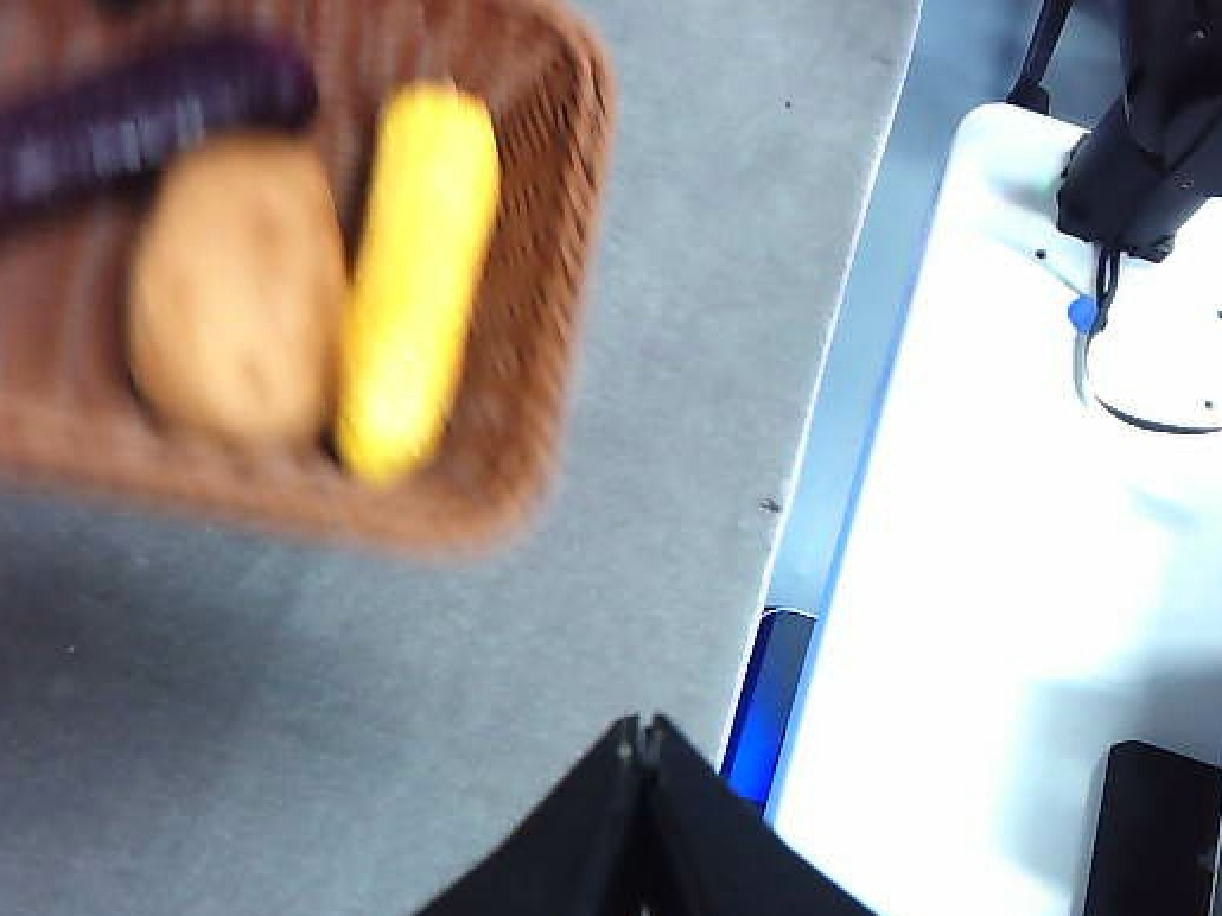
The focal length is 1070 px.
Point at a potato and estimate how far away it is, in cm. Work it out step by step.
Location: (236, 283)
Edge pixels: (222, 434), (255, 135)
Span in the image = sqrt((255 - 222)**2 + (434 - 135)**2) = 301 px
Physical span ~ 9.9 cm
Distance = focal length * physical span / span in the image = 1070 * 9.9 / 301 = 35.2 cm
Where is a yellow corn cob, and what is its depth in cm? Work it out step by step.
Location: (430, 205)
Edge pixels: (383, 485), (452, 85)
Span in the image = sqrt((452 - 383)**2 + (485 - 85)**2) = 406 px
Physical span ~ 13.8 cm
Distance = focal length * physical span / span in the image = 1070 * 13.8 / 406 = 36.4 cm
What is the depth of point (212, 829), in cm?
38.9
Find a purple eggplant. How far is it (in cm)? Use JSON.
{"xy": [110, 126], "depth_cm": 34.1}
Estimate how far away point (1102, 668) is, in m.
0.483
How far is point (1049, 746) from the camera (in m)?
0.470
